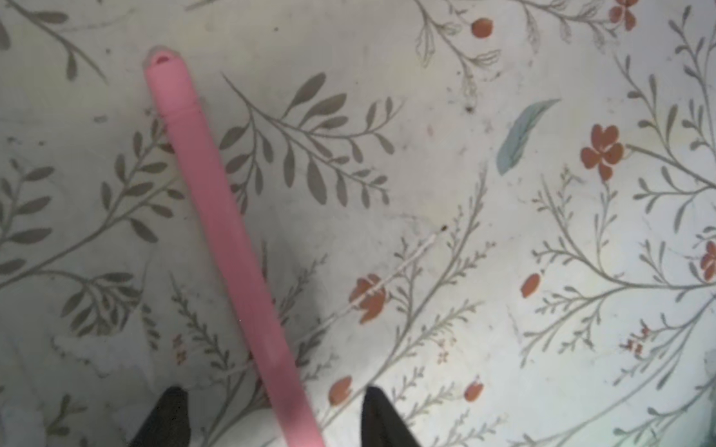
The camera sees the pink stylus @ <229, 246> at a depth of 99mm.
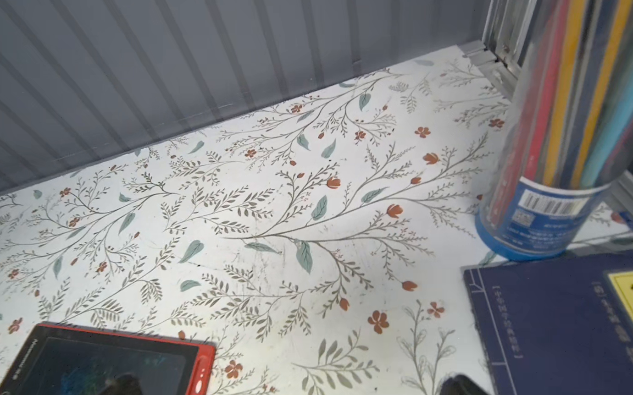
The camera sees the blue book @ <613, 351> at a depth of 200mm.
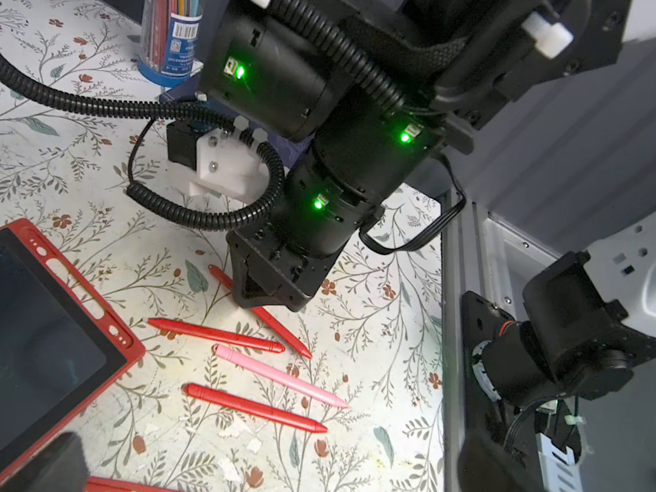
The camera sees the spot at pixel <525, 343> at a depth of 383mm.
